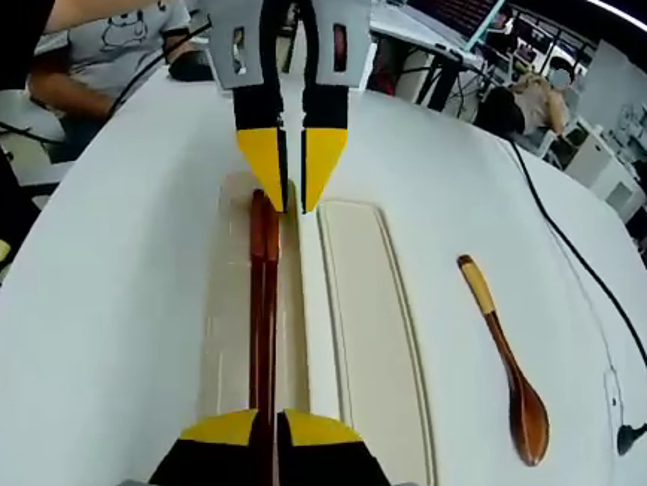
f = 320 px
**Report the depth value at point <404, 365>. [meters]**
0.179 meters.

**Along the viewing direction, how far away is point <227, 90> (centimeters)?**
13.9 centimeters.

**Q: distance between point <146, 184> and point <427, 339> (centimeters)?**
23.8 centimeters.

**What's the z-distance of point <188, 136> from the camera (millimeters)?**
271 millimeters.

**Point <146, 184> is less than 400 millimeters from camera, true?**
Yes.

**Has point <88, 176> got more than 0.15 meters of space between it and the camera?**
Yes.

